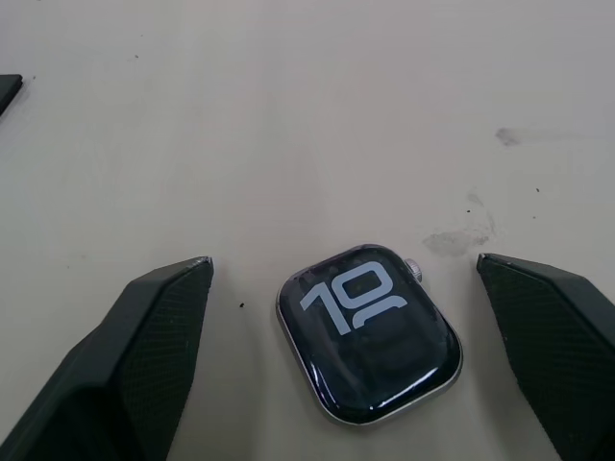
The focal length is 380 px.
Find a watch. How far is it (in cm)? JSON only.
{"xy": [367, 331], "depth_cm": 8.7}
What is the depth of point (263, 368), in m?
0.093
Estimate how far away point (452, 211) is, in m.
0.117
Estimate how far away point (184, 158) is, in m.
0.134
